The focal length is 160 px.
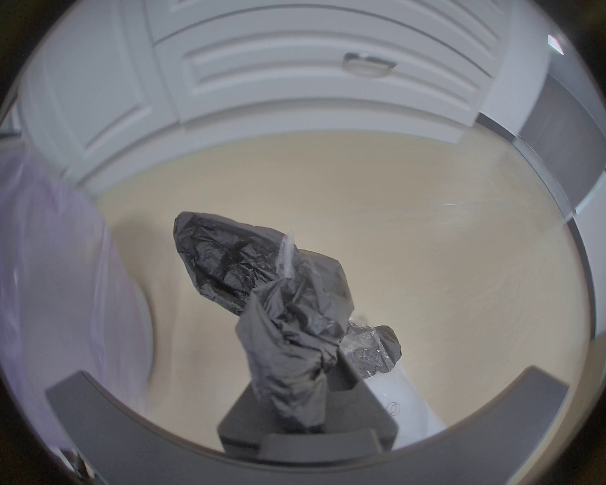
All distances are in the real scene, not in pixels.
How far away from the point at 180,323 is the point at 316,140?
404 millimetres

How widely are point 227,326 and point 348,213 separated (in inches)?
8.36

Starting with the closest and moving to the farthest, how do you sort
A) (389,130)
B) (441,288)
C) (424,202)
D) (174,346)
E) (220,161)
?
(174,346) < (441,288) < (424,202) < (220,161) < (389,130)

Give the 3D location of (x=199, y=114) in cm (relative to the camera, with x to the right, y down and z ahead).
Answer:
(-21.5, -26.9, 24.9)

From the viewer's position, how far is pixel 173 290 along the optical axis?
17.8 cm

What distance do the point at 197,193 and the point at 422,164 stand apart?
1.554 feet

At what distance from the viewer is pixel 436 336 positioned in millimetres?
143

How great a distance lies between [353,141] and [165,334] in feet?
1.585

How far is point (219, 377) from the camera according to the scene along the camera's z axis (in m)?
0.131

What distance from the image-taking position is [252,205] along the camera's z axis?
0.782 feet

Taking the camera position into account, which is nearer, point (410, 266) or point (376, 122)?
point (410, 266)

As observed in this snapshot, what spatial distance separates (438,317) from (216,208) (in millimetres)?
348

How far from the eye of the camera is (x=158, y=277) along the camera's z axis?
0.186 meters

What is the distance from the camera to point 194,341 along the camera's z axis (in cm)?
14.9

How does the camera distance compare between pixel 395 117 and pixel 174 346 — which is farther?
pixel 395 117

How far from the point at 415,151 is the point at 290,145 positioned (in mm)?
308

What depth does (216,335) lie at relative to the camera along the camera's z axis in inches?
6.06

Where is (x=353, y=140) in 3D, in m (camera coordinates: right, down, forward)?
(0.117, -0.237, 0.330)

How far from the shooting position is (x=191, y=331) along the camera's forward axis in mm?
155

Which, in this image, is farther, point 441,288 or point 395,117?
point 395,117

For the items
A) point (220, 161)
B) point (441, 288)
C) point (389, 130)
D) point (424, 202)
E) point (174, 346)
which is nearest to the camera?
point (174, 346)

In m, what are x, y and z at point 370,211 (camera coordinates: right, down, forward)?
(0.100, -0.047, 0.229)

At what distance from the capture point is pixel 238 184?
0.263m
